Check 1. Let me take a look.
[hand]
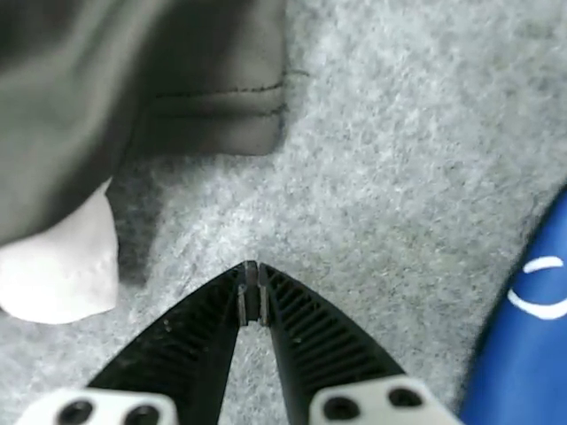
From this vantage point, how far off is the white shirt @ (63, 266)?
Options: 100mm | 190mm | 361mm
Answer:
100mm
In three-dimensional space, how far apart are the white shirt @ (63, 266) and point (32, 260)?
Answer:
7mm
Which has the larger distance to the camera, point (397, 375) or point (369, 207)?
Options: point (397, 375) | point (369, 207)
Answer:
point (369, 207)
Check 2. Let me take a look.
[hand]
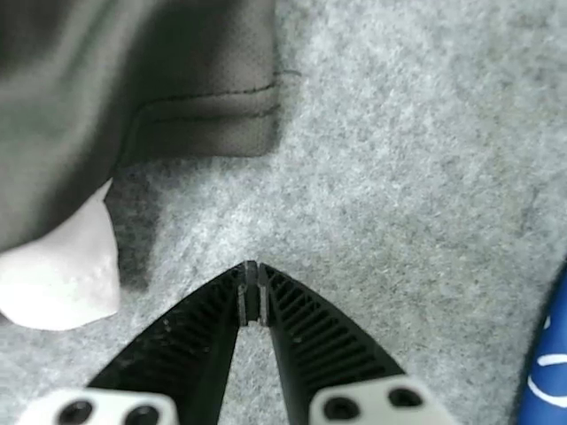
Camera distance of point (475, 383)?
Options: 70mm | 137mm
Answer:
137mm
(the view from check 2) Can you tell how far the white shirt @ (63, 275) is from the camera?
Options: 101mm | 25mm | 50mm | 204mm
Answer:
101mm
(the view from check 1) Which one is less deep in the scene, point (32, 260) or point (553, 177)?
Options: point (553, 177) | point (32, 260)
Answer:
point (32, 260)
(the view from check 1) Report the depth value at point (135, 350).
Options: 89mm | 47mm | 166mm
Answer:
89mm
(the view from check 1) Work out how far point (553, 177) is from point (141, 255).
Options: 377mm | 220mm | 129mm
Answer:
129mm
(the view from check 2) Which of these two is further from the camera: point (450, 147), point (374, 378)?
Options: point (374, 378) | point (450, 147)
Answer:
point (450, 147)
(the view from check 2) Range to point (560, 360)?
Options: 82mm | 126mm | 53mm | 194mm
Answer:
126mm
